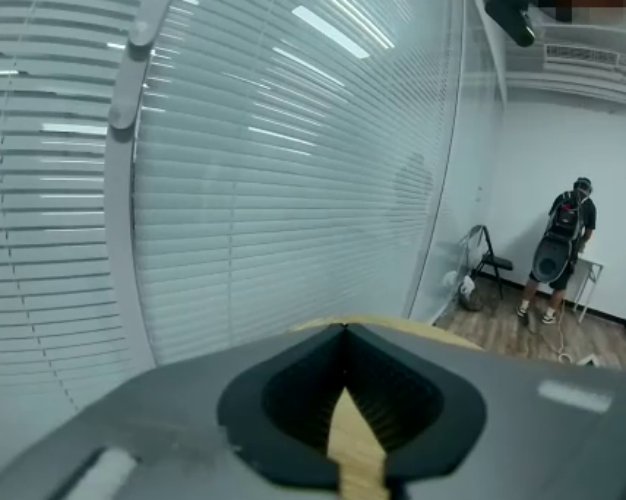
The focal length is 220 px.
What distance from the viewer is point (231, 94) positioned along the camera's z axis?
0.281 meters

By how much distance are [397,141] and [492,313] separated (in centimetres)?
239.0

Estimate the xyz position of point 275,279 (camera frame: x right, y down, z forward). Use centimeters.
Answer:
(-8.0, 6.6, 48.4)

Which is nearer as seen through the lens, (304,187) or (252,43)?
(252,43)

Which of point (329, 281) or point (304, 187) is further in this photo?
point (329, 281)

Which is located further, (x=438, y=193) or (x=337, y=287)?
(x=438, y=193)

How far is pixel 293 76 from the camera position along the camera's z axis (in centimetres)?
32.5

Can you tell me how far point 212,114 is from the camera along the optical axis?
0.279 m

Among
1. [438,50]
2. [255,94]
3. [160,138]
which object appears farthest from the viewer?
[438,50]

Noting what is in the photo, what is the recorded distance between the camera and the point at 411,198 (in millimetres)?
762

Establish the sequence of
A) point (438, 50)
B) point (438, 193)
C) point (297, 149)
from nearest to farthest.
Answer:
point (297, 149), point (438, 50), point (438, 193)

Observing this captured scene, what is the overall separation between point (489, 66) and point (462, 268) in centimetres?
199.0

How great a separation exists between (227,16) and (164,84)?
14.5 cm

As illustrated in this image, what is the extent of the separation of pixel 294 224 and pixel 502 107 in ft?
10.262

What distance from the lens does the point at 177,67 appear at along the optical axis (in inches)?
8.62

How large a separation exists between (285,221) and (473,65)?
1479mm

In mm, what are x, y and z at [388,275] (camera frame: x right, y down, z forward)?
(293, 106, 846)

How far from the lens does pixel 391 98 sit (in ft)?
1.657

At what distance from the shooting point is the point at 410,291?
109.8 cm

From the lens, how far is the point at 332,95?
39.1 cm

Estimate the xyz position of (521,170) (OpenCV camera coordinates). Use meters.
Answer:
(2.765, -0.958, 2.068)

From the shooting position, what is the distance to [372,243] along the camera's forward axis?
68.5 cm

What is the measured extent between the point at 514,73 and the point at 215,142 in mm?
3439
